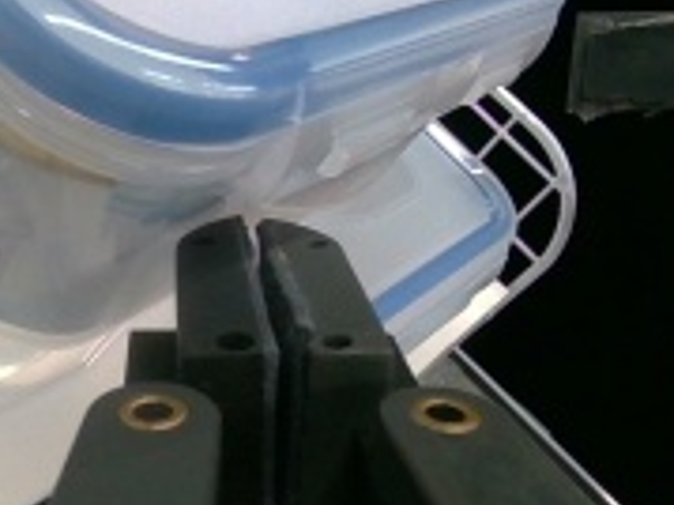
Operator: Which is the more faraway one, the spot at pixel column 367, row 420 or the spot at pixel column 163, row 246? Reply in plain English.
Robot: Seen from the camera, of the spot at pixel column 367, row 420 and the spot at pixel column 163, row 246 the further one is the spot at pixel column 163, row 246.
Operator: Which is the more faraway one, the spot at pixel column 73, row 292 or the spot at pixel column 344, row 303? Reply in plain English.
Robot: Seen from the camera, of the spot at pixel column 73, row 292 and the spot at pixel column 344, row 303 the further one is the spot at pixel column 73, row 292.
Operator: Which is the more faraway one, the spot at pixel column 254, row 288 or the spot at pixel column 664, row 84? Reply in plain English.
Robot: Seen from the camera, of the spot at pixel column 254, row 288 and the spot at pixel column 664, row 84 the further one is the spot at pixel column 664, row 84.
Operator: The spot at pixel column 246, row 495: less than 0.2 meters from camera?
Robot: Yes.
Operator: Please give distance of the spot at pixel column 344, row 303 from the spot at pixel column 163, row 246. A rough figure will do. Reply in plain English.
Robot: distance from the spot at pixel column 344, row 303 to the spot at pixel column 163, row 246 is roughly 0.05 meters
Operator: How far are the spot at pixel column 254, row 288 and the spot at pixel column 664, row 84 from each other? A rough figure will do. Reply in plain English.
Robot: The actual distance between the spot at pixel column 254, row 288 and the spot at pixel column 664, row 84 is close to 0.16 meters.
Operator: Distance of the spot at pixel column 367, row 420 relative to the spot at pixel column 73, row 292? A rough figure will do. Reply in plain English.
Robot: From the spot at pixel column 73, row 292 to the spot at pixel column 367, row 420 it is 0.07 meters.
